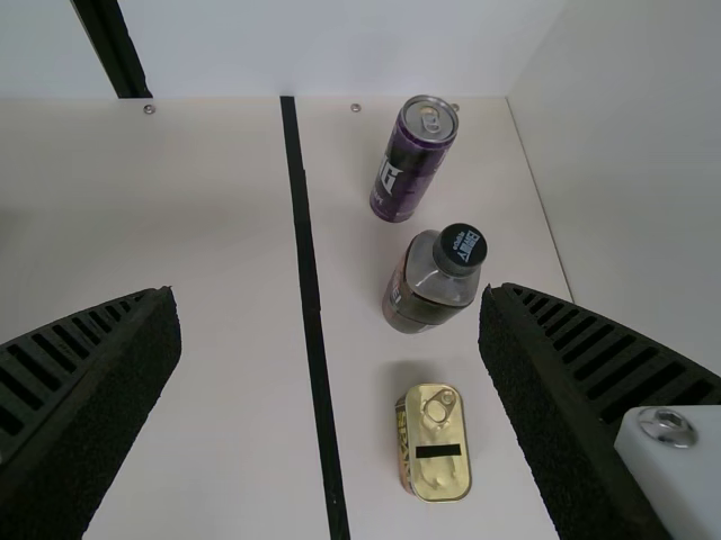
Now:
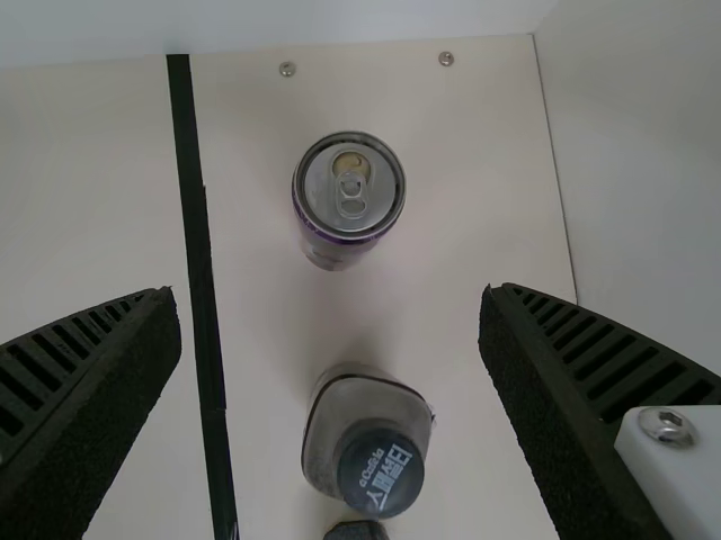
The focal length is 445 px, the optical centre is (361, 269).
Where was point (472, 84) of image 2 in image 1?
[472, 122]
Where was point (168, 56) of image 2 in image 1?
[281, 97]
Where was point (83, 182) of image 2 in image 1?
[225, 164]
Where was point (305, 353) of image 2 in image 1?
[376, 276]
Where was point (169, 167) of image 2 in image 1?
[281, 158]
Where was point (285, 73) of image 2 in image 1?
[355, 110]
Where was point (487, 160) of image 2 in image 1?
[486, 164]
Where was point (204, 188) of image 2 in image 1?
[304, 172]
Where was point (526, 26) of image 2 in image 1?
[502, 91]
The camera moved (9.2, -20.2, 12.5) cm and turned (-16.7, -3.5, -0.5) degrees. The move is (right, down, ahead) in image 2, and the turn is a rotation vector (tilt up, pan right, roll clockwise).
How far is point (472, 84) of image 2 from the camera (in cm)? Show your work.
In image 1: (472, 122)
Lens distortion: small
Without the rotation = (472, 122) rotated by (16.7, 3.5, 0.5) degrees = (524, -46)
Disparity in y = -46 - 84 = -130 px
Pixels from centre = -46 - 269 = -315 px
Depth = (focal length * move down - pixels from centre * move ahead) / disparity = (445 * (-20.2) - (-315) * 12.5) / (-130) = (-8989 - (-3937.5)) / (-130) = -5051.5 / (-130) = 38.9 cm
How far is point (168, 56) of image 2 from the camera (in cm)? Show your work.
In image 1: (281, 97)
Lens distortion: small
Without the rotation = (281, 97) rotated by (16.7, 3.5, 0.5) degrees = (300, -74)
Disparity in x = 300 - 168 = 132 px
Pixels from centre = 300 - 361 = -61 px
Depth = (focal length * move right - pixels from centre * move ahead) / disparity = (445 * 9.2 - (-61) * 12.5) / 132 = (4094 - (-762.5)) / 132 = 4856.5 / 132 = 36.8 cm
